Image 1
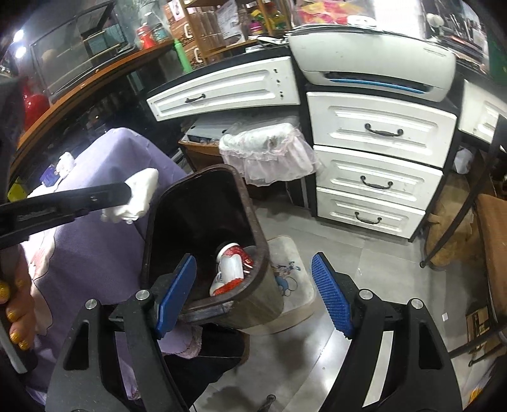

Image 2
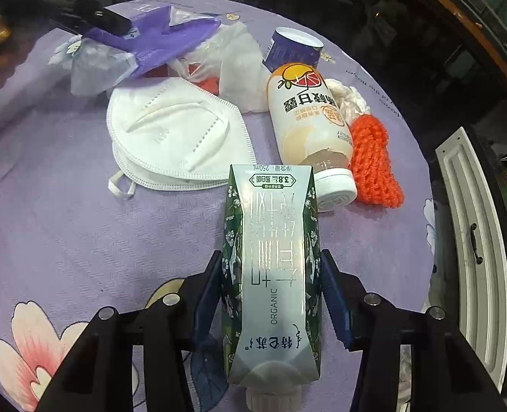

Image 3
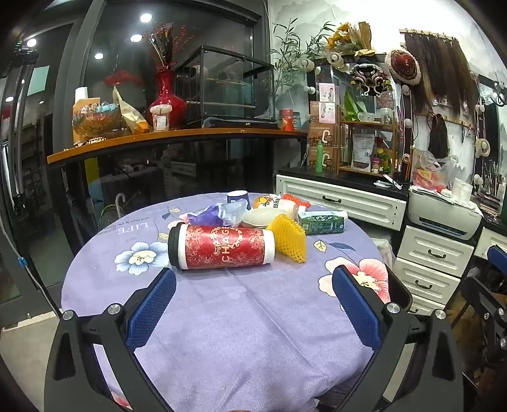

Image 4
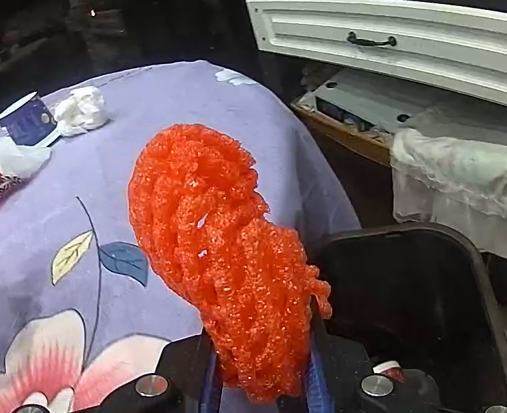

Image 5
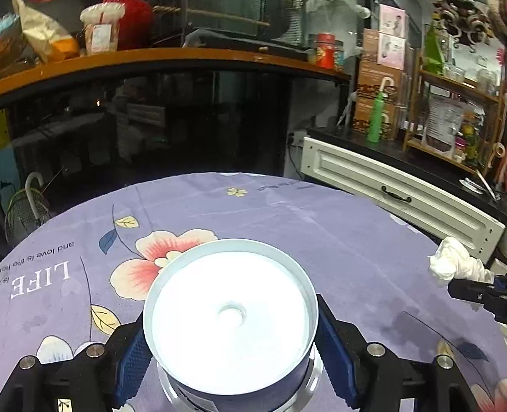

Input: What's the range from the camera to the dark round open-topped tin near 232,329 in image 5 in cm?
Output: 8.6 cm
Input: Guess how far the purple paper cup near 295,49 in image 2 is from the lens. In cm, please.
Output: 22.0 cm
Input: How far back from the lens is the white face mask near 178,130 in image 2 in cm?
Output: 15.9 cm
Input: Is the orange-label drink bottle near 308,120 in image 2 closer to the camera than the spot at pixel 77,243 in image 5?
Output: yes
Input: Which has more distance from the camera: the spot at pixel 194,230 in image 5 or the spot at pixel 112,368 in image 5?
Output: the spot at pixel 194,230 in image 5
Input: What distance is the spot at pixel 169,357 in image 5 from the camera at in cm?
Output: 7.6 cm
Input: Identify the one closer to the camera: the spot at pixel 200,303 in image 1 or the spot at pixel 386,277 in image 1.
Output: the spot at pixel 200,303 in image 1
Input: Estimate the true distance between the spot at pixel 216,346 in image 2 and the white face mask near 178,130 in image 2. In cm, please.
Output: 15.4 cm
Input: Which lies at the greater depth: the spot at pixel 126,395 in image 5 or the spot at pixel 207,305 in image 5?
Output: the spot at pixel 207,305 in image 5
